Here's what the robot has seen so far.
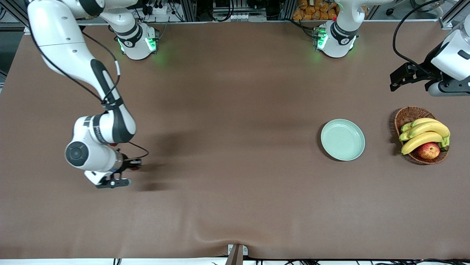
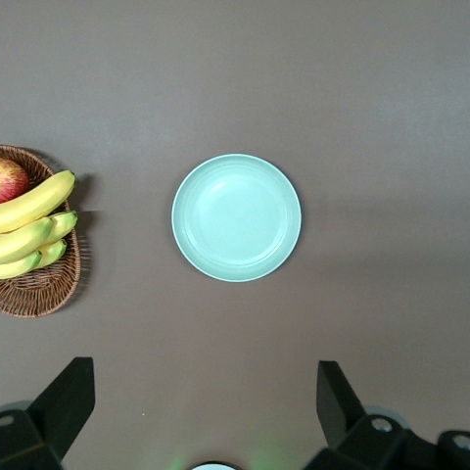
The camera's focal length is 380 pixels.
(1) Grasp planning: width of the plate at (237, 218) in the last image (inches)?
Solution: Approx. 7.9in
